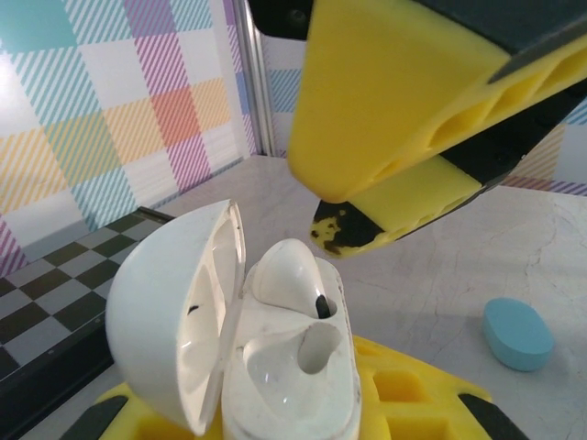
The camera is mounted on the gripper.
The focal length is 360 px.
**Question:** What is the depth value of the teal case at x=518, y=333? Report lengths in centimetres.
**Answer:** 27.3 centimetres

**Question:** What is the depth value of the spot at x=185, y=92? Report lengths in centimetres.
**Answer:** 65.1 centimetres

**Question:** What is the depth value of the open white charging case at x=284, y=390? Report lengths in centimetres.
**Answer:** 5.3 centimetres

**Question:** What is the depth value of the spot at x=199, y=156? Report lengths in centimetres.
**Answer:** 70.3 centimetres

